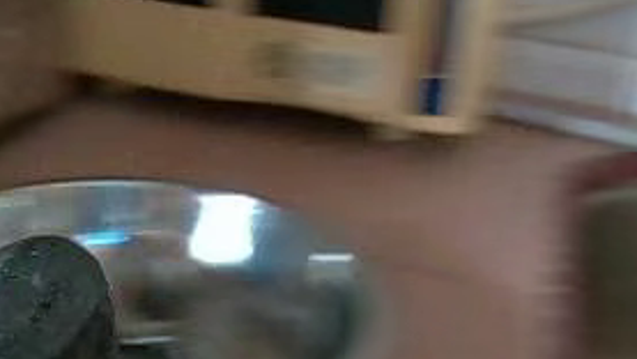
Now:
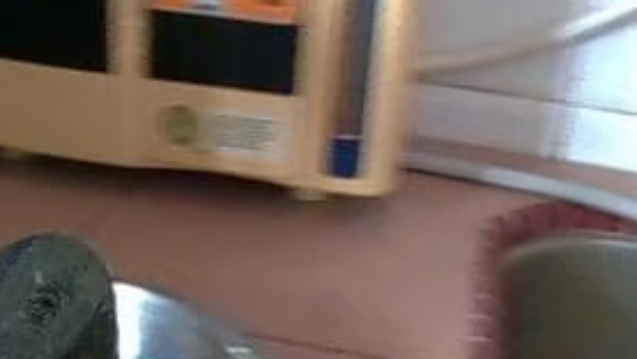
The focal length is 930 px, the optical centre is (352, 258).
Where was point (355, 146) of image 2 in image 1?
[443, 85]
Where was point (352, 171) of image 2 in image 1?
[440, 109]
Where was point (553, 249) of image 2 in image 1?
[628, 197]
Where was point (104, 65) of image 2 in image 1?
[206, 1]
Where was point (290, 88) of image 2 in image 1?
[382, 27]
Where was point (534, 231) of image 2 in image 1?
[611, 179]
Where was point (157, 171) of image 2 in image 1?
[250, 108]
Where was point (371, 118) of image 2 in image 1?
[460, 58]
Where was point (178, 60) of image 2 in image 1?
out of view
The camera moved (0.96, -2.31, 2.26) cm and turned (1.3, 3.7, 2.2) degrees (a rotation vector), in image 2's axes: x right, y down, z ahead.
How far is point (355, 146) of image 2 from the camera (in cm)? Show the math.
In image 1: (443, 85)
Lens distortion: small
Without the rotation = (443, 85) rotated by (-1.3, -3.7, -2.2) degrees = (376, 105)
Shift in y = 105 - 146 = -41 px
Pixels from centre = 105 - 258 = -153 px
Depth = (focal length × move down - pixels from centre × move ahead) / shift = (930 × (-2.31) - (-153) × 2.26) / (-41) = (-2148.3 - (-345.78)) / (-41) = -1802.52 / (-41) = 44.0 cm
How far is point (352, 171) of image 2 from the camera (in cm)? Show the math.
In image 1: (440, 109)
Lens distortion: small
Without the rotation = (440, 109) rotated by (-1.3, -3.7, -2.2) degrees = (374, 129)
Shift in y = 129 - 171 = -42 px
Pixels from centre = 129 - 258 = -129 px
Depth = (focal length × move down - pixels from centre × move ahead) / shift = (930 × (-2.31) - (-129) × 2.26) / (-42) = (-2148.3 - (-291.54)) / (-42) = -1856.76 / (-42) = 44.2 cm
